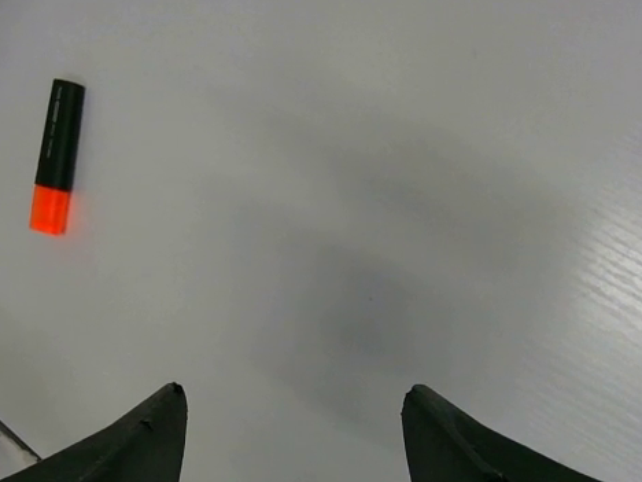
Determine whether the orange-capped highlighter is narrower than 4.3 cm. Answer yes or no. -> yes
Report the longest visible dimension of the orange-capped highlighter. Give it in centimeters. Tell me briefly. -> It's about 10.3 cm long.
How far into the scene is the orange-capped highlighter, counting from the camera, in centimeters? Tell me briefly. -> Maybe 36.8 cm.
